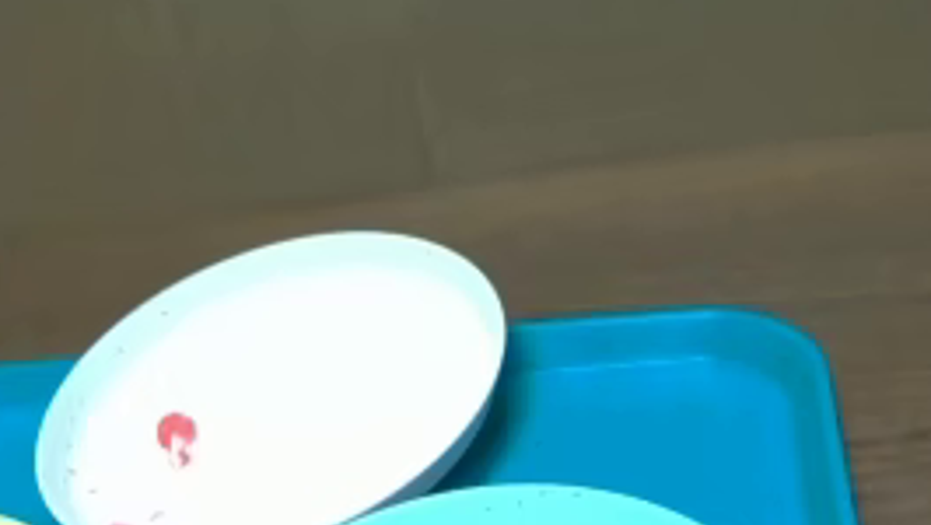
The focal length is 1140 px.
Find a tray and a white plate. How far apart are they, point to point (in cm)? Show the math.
Tray: at (663, 404), depth: about 42.3 cm
White plate: at (274, 404), depth: about 46.8 cm
Gap across the image: about 15.2 cm
Depth gap = 46.8 - 42.3 = 4.5 cm
Straight-line distance = sqrt(gap across the image^2 + depth gap^2) = sqrt(15.2^2 + 4.5^2) = 15.9 cm
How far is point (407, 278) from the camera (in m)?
0.491
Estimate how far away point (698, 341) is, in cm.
43.9
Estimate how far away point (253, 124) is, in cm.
67.5
